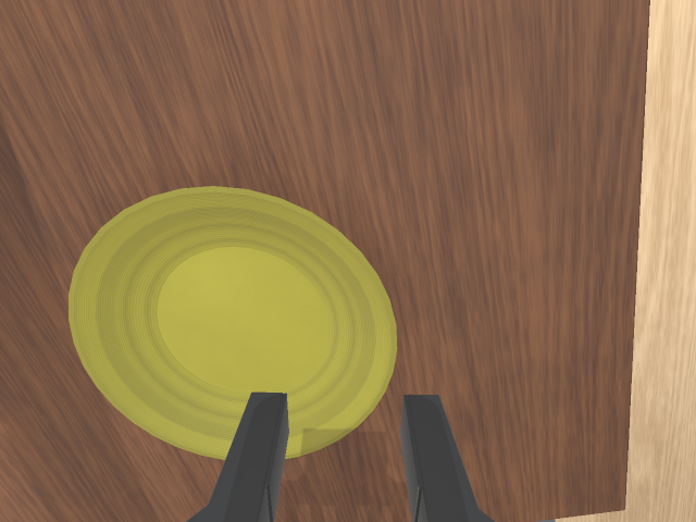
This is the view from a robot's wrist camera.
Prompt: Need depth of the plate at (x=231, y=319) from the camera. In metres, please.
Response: Approx. 0.257 metres.

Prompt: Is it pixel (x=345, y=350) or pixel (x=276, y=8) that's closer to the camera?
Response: Pixel (x=276, y=8).

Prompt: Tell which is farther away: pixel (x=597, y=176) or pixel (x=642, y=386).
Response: Pixel (x=642, y=386).

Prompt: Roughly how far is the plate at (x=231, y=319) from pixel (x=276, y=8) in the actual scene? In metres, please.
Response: Approx. 0.169 metres.

